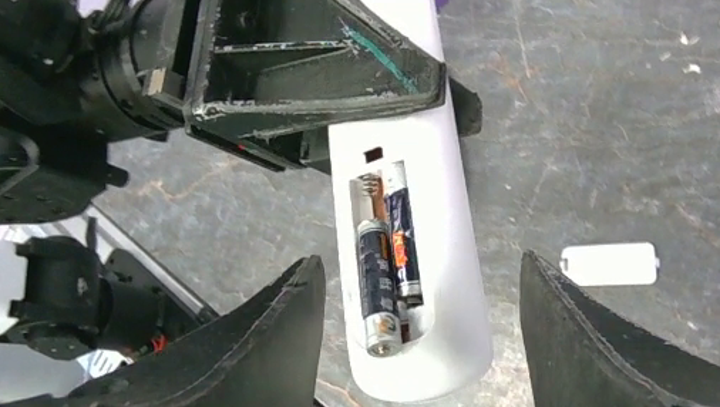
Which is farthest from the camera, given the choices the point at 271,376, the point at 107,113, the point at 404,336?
the point at 107,113

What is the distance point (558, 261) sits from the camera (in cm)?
42.1

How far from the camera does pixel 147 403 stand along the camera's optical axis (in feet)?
0.217

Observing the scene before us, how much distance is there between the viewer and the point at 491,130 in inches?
18.99

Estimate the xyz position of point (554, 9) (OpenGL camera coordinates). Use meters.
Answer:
(0.159, 0.158, -0.485)

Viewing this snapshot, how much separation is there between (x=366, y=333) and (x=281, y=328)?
3.05 inches

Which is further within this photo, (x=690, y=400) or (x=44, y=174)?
(x=44, y=174)

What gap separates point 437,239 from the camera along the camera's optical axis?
179mm

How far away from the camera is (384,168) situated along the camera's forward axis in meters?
0.193

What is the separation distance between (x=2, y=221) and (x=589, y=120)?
37.5 centimetres

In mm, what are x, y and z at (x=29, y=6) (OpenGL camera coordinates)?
(-126, 76, -249)

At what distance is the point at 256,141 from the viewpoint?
0.231 meters

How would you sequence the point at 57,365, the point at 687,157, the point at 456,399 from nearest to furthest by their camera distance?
the point at 687,157
the point at 456,399
the point at 57,365

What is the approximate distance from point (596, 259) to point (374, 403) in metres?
0.197

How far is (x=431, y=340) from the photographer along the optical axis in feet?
0.566

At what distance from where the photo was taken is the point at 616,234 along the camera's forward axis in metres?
0.404

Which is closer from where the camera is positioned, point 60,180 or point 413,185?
point 413,185

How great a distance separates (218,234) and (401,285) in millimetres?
460

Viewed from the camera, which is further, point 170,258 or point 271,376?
point 170,258

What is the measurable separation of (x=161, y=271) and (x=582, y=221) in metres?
0.421

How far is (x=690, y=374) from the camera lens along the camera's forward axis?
7.3 centimetres

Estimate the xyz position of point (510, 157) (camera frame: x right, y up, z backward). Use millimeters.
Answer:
(117, 36, -466)

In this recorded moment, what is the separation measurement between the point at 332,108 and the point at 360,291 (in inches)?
2.24
